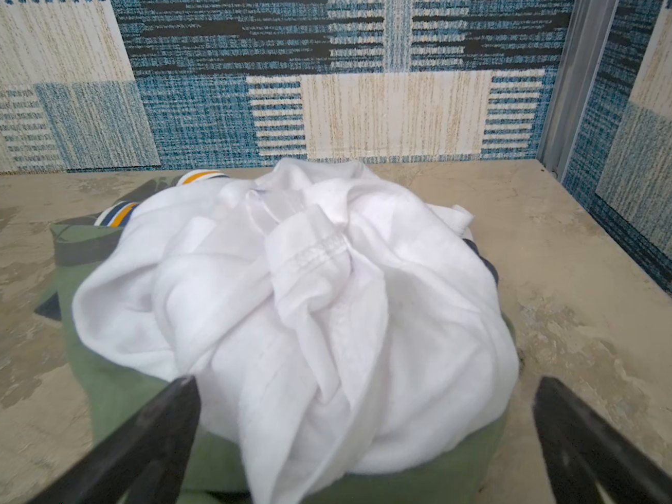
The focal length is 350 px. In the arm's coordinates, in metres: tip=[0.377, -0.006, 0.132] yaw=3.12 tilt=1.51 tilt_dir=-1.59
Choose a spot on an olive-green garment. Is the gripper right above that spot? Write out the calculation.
Olive-green garment: pixel (118, 402)
Spot straight below the gripper: (362, 402)
Offset right in the picture ≈ -0.092 m
Offset up in the picture ≈ 0.022 m
Picture right, in the arm's axes = (cos(yaw), sin(yaw)) = (cos(3.12), sin(3.12)) = (-1.000, 0.022)
Picture up, in the arm's axes = (-sin(yaw), cos(yaw)) = (-0.022, -1.000)
Move = offset right × picture right + offset up × picture up = -0.092 × (-1.000, 0.022) + 0.022 × (-0.022, -1.000) = (0.092, -0.024) m
New position = tip + move = (0.377, -0.006) + (0.092, -0.024) = (0.469, -0.030) m
Distance to move = √(0.092² + (-0.024)²) = 0.095 m
Lined up (within 0.02 m)? 0.095 ≥ 0.02, so no
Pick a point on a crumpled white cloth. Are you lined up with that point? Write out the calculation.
Crumpled white cloth: pixel (306, 300)
Spot straight below the gripper: (362, 402)
Offset right in the picture ≈ -0.018 m
Offset up in the picture ≈ 0.024 m
Picture right, in the arm's axes = (cos(yaw), sin(yaw)) = (cos(3.12), sin(3.12)) = (-1.000, 0.022)
Picture up, in the arm's axes = (-sin(yaw), cos(yaw)) = (-0.022, -1.000)
Move = offset right × picture right + offset up × picture up = -0.018 × (-1.000, 0.022) + 0.024 × (-0.022, -1.000) = (0.017, -0.024) m
New position = tip + move = (0.377, -0.006) + (0.017, -0.024) = (0.394, -0.030) m
Distance to move = √(0.017² + (-0.024)²) = 0.029 m
Lined up (within 0.02 m)? 0.029 ≥ 0.02, so no
